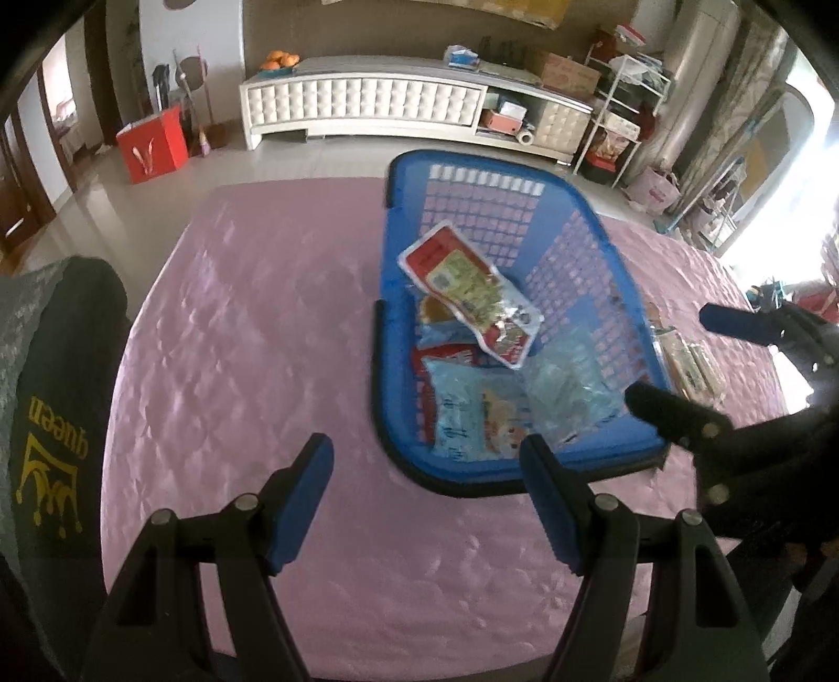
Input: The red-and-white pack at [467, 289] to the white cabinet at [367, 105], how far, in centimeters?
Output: About 137.8 cm, straight-line.
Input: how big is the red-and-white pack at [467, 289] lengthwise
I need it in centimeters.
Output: Roughly 14.1 cm.
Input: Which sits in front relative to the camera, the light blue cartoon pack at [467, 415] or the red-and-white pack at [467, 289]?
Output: It's the light blue cartoon pack.
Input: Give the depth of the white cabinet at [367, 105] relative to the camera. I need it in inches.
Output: 44.2 in from the camera.
